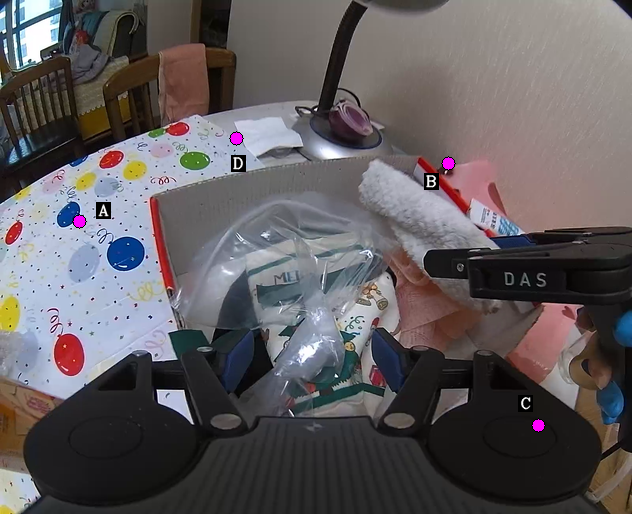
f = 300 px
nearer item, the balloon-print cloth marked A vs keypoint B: the balloon-print cloth marked A
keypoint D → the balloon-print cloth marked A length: 27cm
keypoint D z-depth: 43cm
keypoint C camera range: 5cm
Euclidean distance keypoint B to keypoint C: 57cm
